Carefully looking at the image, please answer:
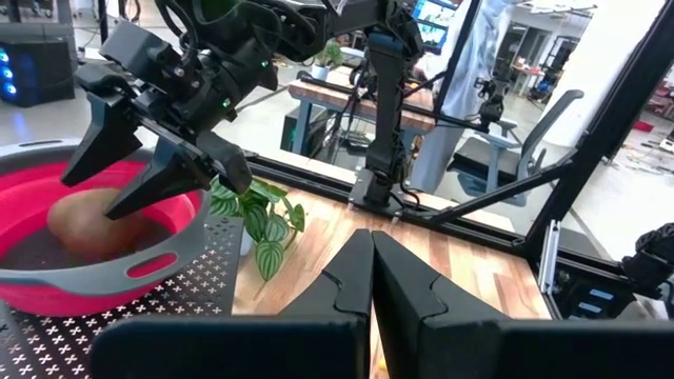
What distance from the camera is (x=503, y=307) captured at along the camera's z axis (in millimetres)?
609

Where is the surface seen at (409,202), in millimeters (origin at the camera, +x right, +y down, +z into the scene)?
(170, 25, 831)

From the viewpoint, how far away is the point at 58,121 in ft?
8.585

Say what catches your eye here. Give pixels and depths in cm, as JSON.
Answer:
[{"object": "brown kiwi-like fruit", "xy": [90, 225], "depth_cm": 31.6}]

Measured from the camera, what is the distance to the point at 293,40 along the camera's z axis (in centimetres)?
34.2

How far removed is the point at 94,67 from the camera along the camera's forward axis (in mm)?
302

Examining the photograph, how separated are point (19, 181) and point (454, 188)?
2.337 meters

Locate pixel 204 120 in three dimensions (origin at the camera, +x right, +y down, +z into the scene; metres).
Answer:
(-0.117, -0.063, 0.297)

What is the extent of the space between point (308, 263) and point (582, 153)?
571mm

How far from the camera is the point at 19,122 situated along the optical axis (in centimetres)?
247.6

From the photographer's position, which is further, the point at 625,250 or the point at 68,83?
the point at 68,83

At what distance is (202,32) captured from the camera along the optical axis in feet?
0.942

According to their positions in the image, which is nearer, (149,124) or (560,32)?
(149,124)

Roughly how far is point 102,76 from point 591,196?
3.992 m

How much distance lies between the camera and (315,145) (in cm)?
230.2

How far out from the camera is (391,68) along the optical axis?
22.83 inches
